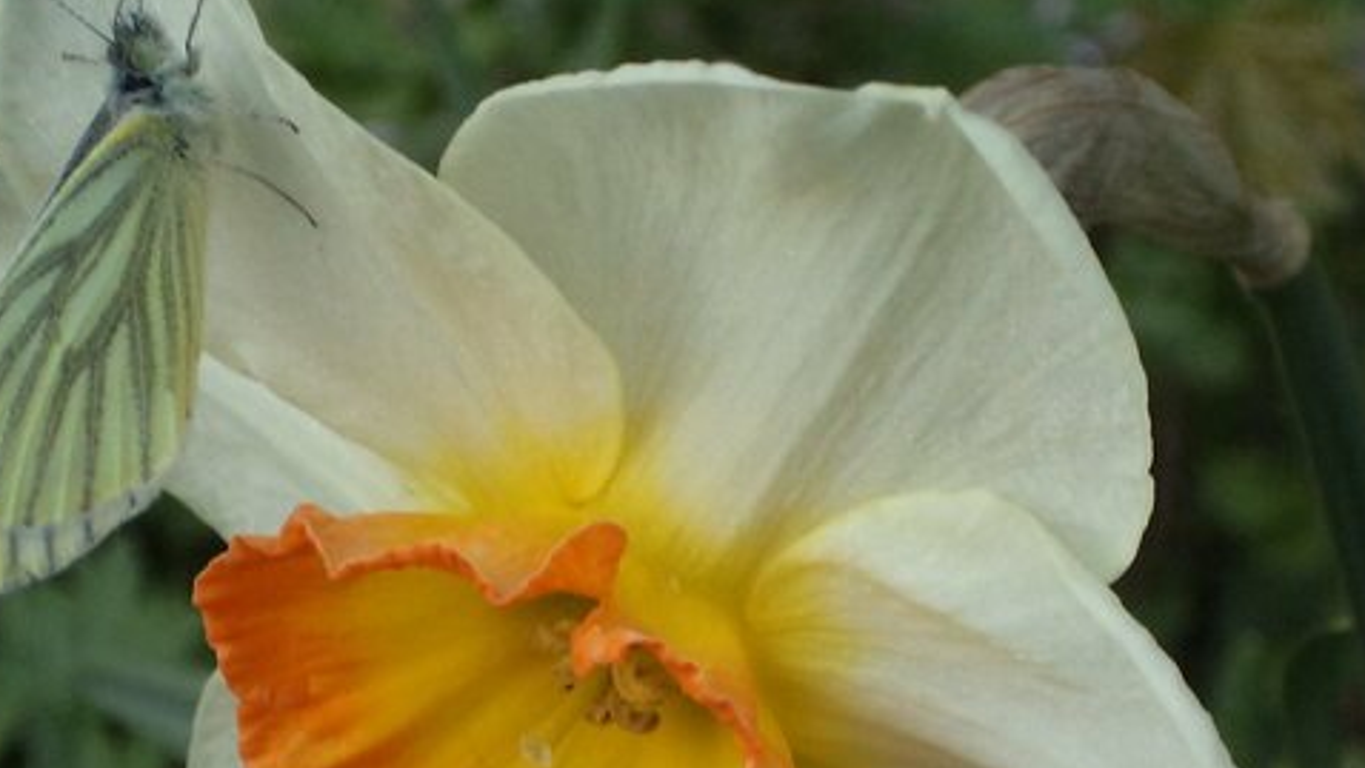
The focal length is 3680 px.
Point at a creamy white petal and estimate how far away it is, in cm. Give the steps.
Location: (823, 301)
Endpoints: (464, 129), (1149, 455)
Size in the image = √((1149 − 464)² + (455 − 129)²) = 759 px
Physical size ≈ 3.3 cm
Depth = focal length × physical size ÷ size in the image = 3680 × 3.3 ÷ 759 = 16.0 cm
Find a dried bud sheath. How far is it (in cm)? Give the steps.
Location: (1143, 167)
Endpoints: (995, 75), (1303, 261)
Size in the image = √((1303 − 995)² + (261 − 75)²) = 360 px
Physical size ≈ 1.6 cm
Depth = focal length × physical size ÷ size in the image = 3680 × 1.6 ÷ 360 = 16.4 cm
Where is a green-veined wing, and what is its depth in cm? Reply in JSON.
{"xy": [84, 338], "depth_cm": 17.6}
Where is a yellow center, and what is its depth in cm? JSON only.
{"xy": [524, 766], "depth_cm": 17.0}
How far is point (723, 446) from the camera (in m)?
0.17
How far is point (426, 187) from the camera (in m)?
0.16
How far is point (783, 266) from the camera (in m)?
0.16
